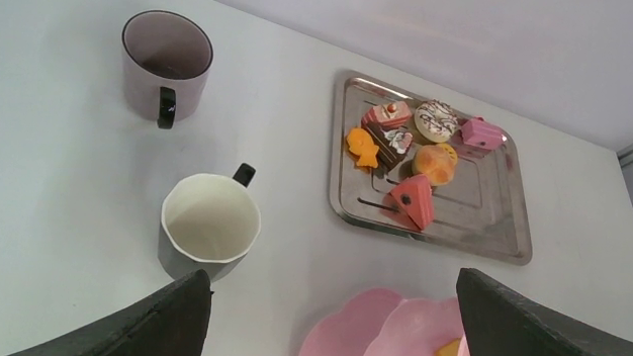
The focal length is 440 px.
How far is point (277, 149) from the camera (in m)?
0.56
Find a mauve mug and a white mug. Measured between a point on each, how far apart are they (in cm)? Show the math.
Mauve mug: pixel (168, 55), depth ≈ 50.6 cm
White mug: pixel (209, 211), depth ≈ 42.8 cm
Gap across the image ≈ 20.0 cm
Depth gap = 50.6 − 42.8 = 7.8 cm
Straight-line distance = √(gap across the image² + depth gap²) = √(20.0² + 7.8²) = 21.5 cm
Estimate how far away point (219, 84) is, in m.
0.56
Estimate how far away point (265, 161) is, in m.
0.55
